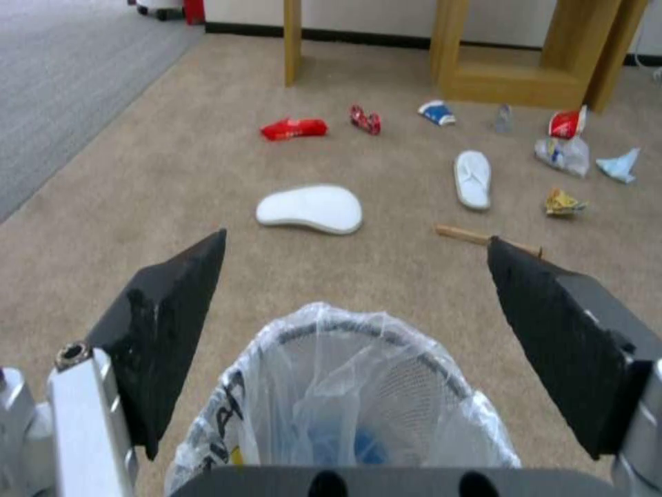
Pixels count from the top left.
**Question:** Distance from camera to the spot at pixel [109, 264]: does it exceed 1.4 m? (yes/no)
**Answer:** no

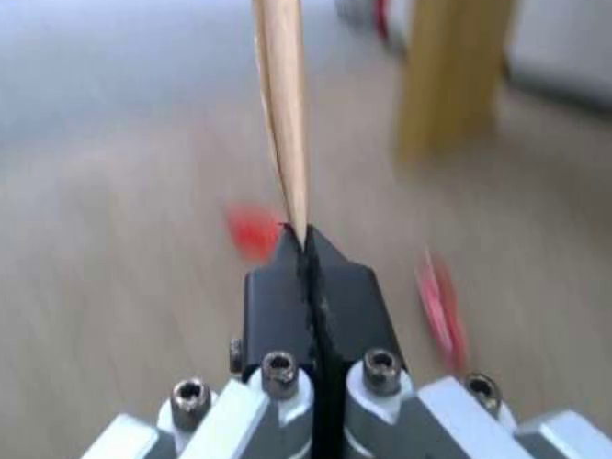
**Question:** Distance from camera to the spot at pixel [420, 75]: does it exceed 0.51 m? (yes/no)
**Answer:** yes

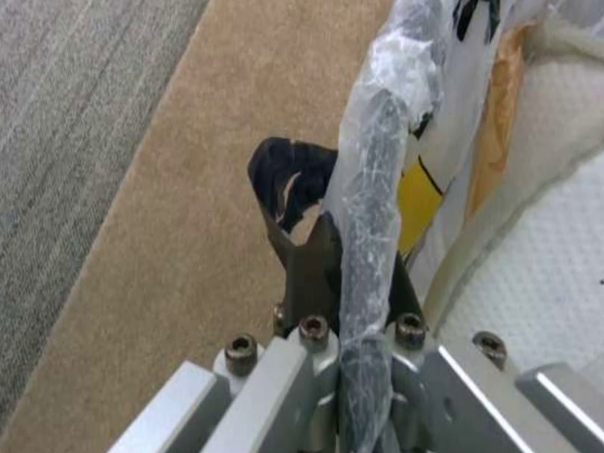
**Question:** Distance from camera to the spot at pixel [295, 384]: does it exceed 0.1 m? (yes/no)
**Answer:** no

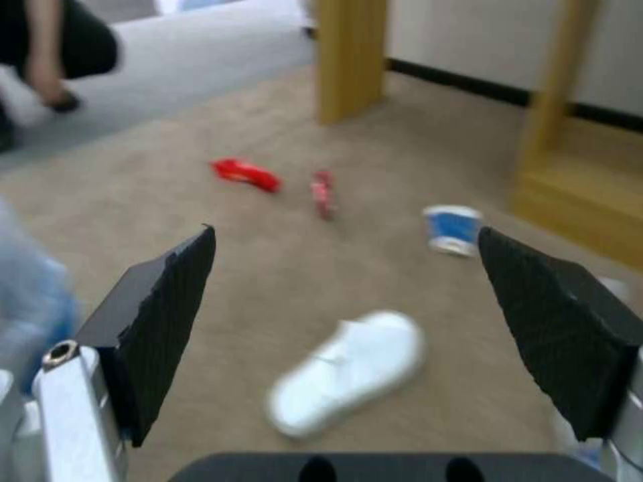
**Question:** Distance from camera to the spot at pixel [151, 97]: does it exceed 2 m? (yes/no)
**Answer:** no

